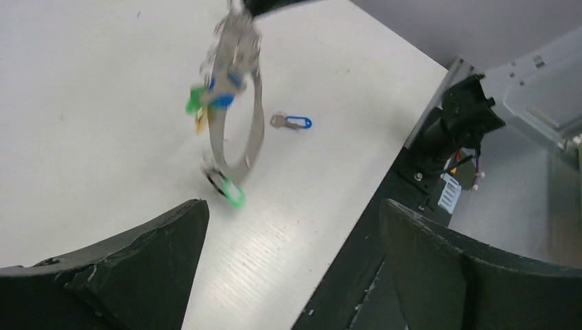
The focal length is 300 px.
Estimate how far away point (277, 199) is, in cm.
42.9
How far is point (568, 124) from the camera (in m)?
0.629
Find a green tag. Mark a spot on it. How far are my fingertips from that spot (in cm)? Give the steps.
Where the fingertips would meet: pixel (292, 203), depth ≈ 14.9 cm
Green tag: pixel (235, 195), depth ≈ 41.3 cm
Forward = object depth - fingertip depth = 41.3 - 14.9 = 26.4 cm
Right of the fingertips ≈ -8.1 cm
Down from the fingertips ≈ 2.2 cm
Distance = sqrt(forward^2 + right^2 + down^2) = sqrt(26.4^2 + (-8.1)^2 + 2.2^2) = 27.7 cm
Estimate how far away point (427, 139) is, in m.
0.500
